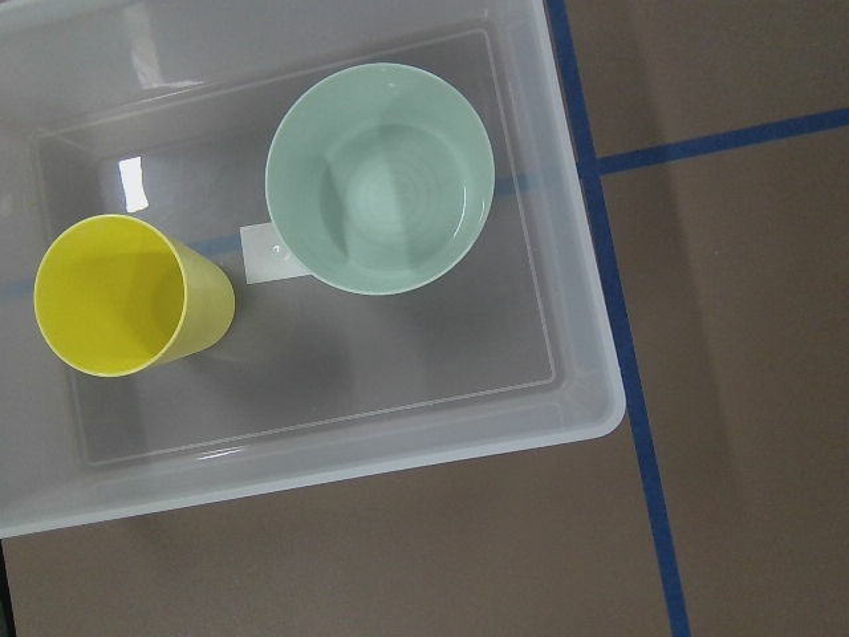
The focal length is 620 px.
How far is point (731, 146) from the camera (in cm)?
34.5
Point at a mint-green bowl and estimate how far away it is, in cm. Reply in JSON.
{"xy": [381, 179], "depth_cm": 36.2}
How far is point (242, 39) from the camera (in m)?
0.341
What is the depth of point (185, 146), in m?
0.378
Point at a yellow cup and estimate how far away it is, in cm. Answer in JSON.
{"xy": [113, 295], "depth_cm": 33.6}
